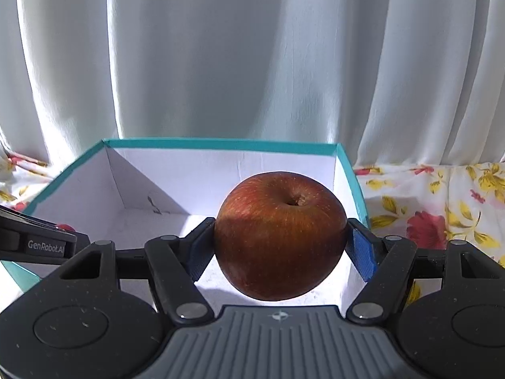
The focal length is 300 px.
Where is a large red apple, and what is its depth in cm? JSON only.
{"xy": [281, 234], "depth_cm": 11.0}
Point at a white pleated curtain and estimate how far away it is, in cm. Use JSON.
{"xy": [276, 22], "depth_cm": 33.6}
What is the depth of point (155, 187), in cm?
34.6
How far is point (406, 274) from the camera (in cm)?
7.0
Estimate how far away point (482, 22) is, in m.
0.316
